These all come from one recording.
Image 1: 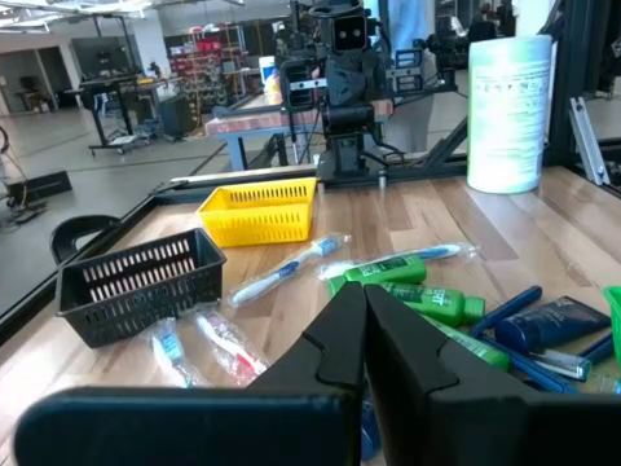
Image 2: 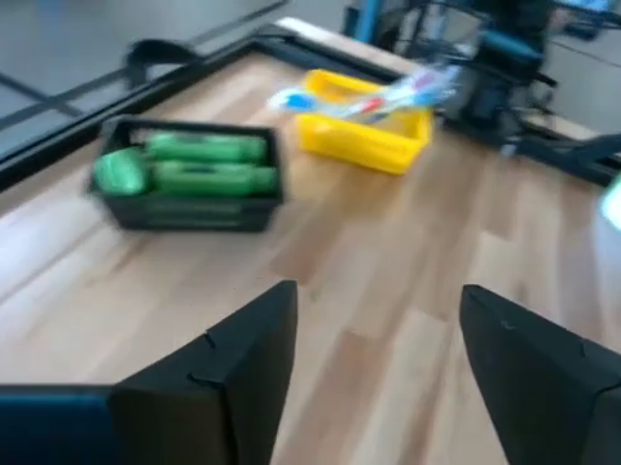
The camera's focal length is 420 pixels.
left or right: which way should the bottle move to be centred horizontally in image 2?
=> right
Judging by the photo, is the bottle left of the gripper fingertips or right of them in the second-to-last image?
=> right
